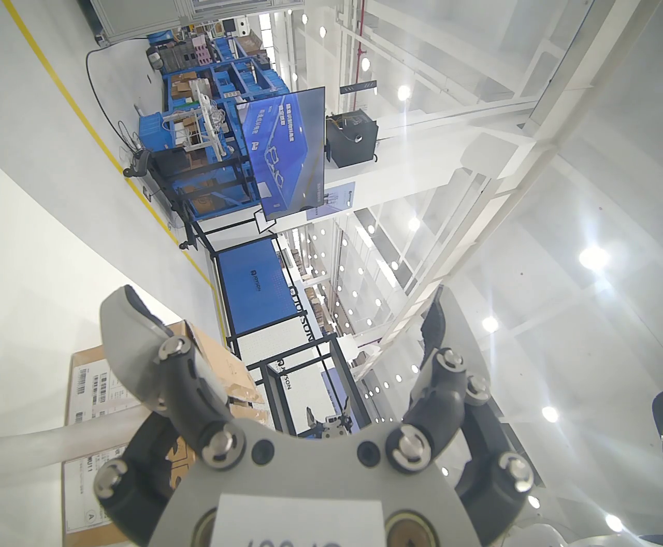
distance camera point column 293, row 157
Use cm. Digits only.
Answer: 264.7
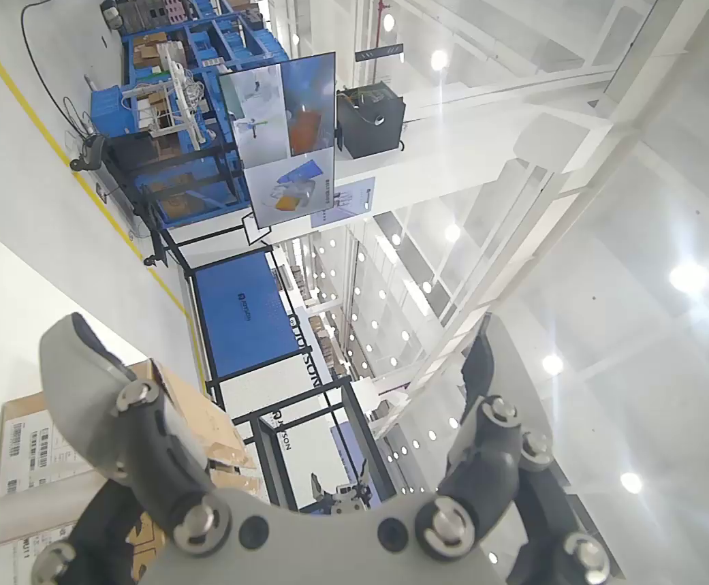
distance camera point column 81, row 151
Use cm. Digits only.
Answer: 206.1
